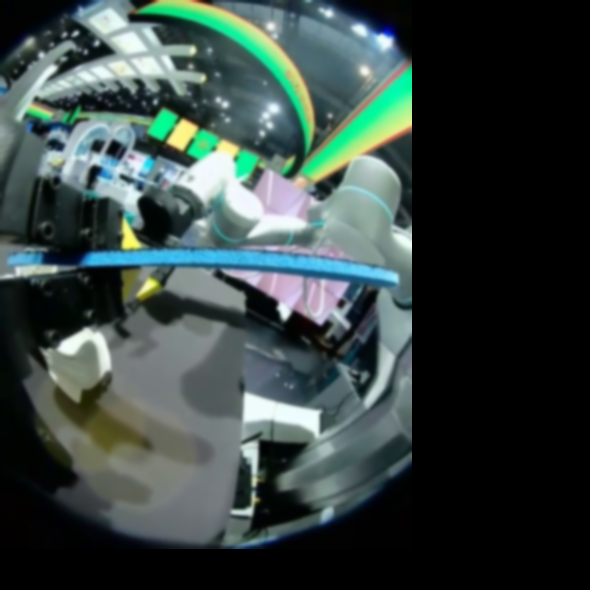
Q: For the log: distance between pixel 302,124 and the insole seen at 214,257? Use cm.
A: 584
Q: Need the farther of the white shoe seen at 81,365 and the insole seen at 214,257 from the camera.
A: white shoe
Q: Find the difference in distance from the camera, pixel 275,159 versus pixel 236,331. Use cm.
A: 575
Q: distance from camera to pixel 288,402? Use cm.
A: 127
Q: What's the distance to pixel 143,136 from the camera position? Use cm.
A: 597
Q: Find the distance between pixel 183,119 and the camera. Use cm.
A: 591
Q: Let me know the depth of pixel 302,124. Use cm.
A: 339
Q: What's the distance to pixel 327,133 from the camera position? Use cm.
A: 364
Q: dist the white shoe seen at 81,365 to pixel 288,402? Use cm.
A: 187
